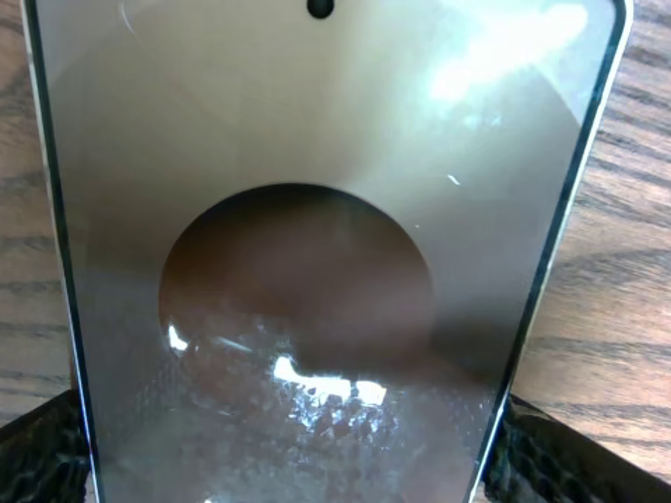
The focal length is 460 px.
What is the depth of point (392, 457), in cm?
9.0
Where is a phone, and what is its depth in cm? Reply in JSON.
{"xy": [316, 152], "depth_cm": 6.9}
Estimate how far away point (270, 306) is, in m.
0.079
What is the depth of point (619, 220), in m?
0.077
